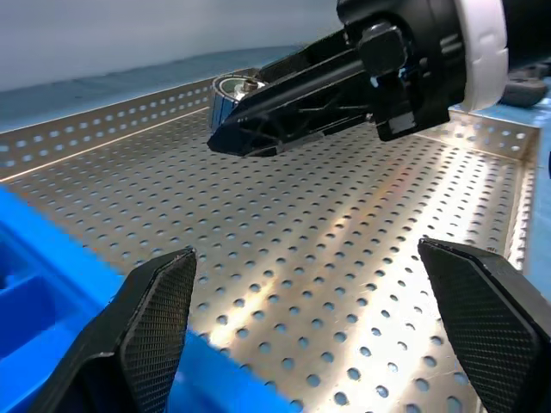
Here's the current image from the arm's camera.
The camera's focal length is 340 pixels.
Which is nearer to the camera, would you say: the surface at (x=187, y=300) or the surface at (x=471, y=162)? The surface at (x=187, y=300).
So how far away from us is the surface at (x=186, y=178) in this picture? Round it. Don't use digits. Thirty-six centimetres.
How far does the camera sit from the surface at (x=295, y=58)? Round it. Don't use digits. Seventeen centimetres.
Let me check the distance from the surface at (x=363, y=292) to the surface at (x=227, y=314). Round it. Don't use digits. Ten centimetres.
